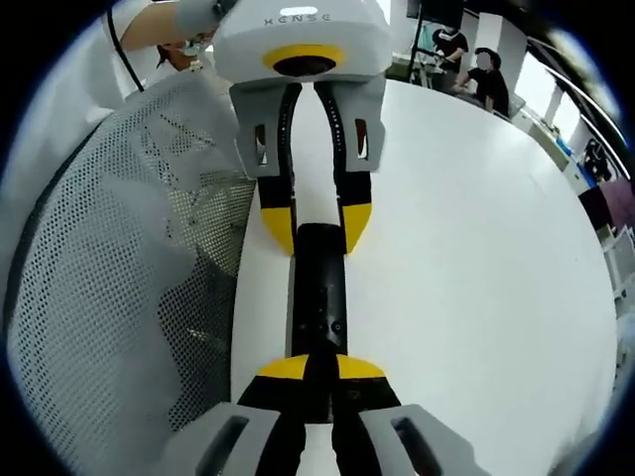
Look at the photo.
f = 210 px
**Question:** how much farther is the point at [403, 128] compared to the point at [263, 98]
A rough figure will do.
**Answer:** Estimated 198 mm.

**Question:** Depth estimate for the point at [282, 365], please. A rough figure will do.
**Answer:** The camera is 90 mm from the point at [282, 365].

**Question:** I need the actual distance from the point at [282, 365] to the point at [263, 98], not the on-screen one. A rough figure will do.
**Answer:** I'd say 146 mm.

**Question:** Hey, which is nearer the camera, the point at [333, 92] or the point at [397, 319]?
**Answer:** The point at [333, 92] is nearer the lens.

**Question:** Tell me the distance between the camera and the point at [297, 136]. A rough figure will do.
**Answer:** Roughly 268 mm from the viewpoint.

